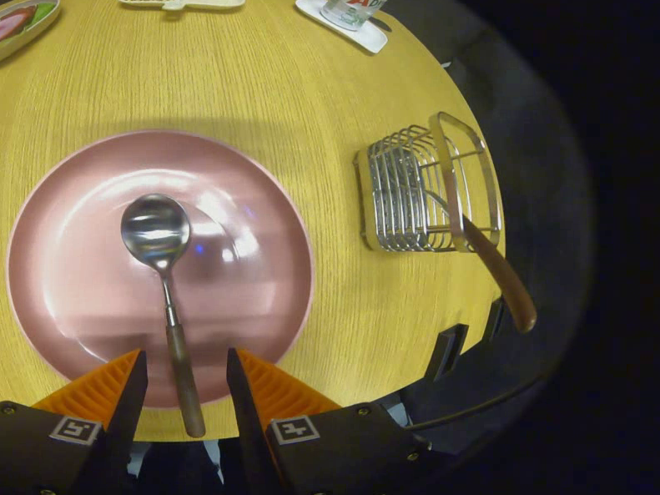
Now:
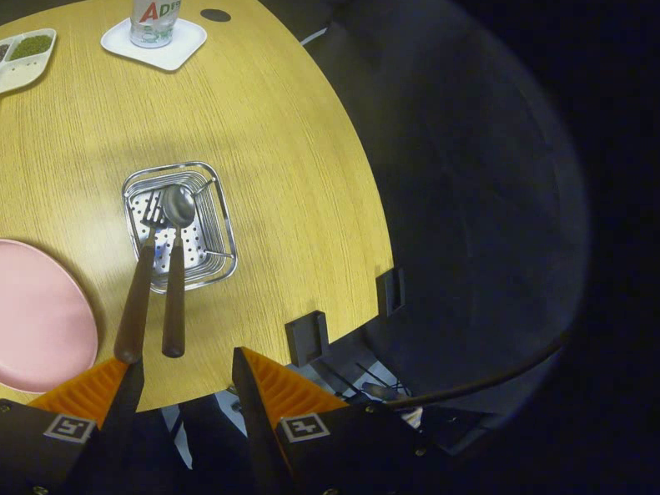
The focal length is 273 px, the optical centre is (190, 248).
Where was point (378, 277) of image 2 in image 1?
[491, 304]
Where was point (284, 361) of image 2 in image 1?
[422, 378]
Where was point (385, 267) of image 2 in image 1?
[495, 296]
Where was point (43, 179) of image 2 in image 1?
[249, 94]
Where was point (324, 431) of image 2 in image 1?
on the gripper
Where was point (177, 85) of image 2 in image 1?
[376, 67]
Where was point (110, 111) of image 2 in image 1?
[323, 61]
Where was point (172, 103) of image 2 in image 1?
[377, 80]
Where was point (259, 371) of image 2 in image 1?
on the gripper
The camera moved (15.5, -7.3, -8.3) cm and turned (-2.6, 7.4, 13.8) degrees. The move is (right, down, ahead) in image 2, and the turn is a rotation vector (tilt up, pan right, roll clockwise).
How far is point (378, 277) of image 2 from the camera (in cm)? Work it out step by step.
Match in image 1: (491, 304)
Lens distortion: too large to triangulate
Depth ≈ 34.6 cm
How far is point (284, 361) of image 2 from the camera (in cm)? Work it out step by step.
Match in image 1: (422, 378)
Lens distortion: too large to triangulate
Depth ≈ 32.3 cm
